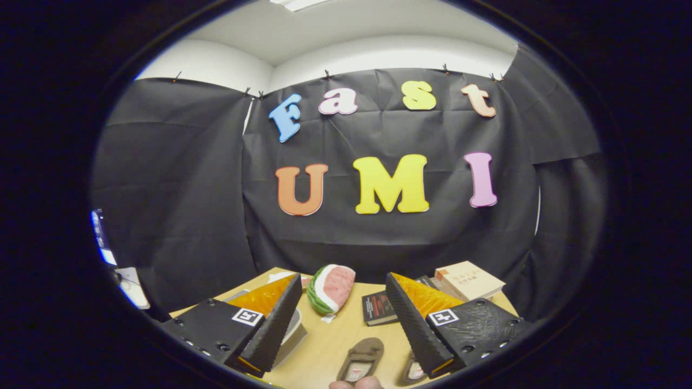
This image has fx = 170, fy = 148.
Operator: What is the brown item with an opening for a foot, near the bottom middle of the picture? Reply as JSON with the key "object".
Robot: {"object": "shoe"}
Operator: Quick one: point <304, 258> or point <353, 325>, which is farther out from the camera? Format: JSON
Robot: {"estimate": "point <304, 258>"}
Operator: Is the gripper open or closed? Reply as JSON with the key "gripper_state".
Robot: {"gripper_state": "open"}
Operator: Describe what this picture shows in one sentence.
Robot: A fisheye view shows a two-fingered gripper in front of a wooden table with shoes, books and a watermelon-like object, with colorful letters spelling "Fast UMI" on a black cloth backdrop.
